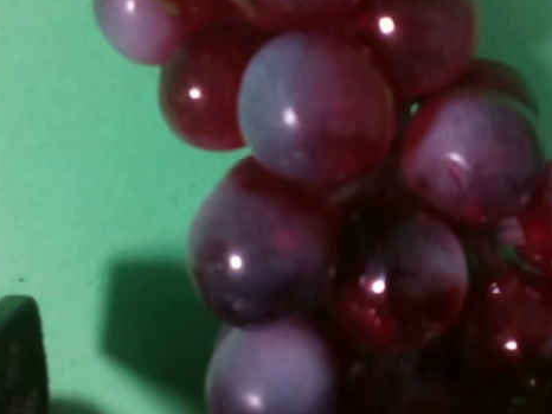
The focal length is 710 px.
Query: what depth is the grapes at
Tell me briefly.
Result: Around 79 mm.
